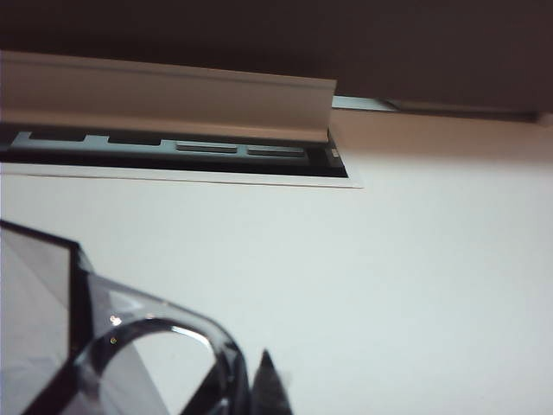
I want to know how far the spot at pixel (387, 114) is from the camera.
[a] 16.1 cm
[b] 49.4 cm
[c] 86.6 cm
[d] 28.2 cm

b

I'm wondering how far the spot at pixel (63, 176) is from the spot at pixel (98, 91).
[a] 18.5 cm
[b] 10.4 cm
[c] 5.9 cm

b

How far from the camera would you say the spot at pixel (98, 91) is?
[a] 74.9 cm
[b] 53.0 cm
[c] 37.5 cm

c

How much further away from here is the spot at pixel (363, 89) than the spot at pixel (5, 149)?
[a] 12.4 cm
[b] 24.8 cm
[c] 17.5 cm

a

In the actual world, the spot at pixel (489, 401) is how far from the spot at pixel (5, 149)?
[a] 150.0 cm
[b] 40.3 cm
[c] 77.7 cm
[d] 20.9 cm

b

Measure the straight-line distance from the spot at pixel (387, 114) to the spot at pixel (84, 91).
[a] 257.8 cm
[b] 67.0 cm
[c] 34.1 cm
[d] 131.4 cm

c

